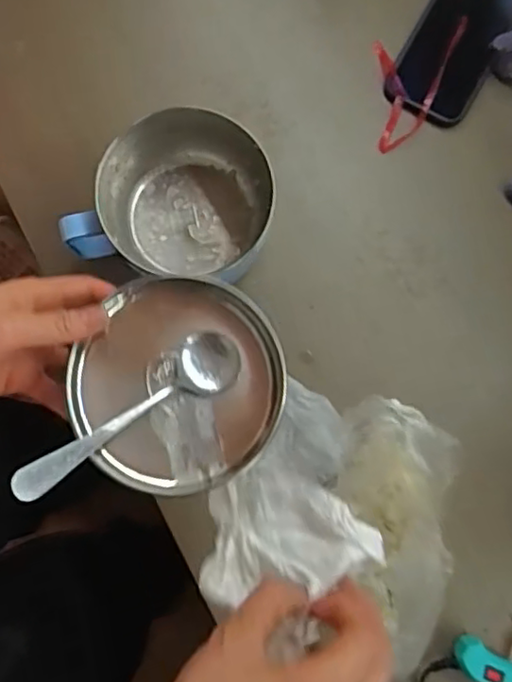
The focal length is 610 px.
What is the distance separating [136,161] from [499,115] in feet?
1.124

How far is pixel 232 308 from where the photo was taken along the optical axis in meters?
0.399

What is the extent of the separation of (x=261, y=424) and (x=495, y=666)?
0.288 meters

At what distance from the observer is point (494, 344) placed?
1.858 ft

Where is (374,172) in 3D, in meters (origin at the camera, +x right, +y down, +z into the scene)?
(0.109, -0.159, 0.567)

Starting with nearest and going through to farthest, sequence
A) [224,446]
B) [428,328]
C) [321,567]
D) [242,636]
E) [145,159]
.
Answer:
1. [242,636]
2. [321,567]
3. [224,446]
4. [145,159]
5. [428,328]

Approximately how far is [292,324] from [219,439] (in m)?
0.175

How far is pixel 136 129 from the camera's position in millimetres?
469

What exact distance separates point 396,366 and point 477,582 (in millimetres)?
184

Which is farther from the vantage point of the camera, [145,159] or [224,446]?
[145,159]

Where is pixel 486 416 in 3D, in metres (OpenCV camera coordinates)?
(0.198, 0.061, 0.556)

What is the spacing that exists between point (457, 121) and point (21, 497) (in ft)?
1.605

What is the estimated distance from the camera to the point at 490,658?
51.5 cm

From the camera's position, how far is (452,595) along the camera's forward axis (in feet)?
1.763

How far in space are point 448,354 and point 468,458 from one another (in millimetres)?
90

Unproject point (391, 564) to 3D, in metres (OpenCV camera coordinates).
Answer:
(0.105, 0.173, 0.515)

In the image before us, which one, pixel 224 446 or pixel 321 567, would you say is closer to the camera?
pixel 321 567

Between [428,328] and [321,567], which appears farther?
[428,328]

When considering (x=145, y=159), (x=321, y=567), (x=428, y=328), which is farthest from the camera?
(x=428, y=328)

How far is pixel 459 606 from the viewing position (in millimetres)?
535

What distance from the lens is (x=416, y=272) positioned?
0.565m

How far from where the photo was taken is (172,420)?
0.400 m

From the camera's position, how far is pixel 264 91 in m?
0.570
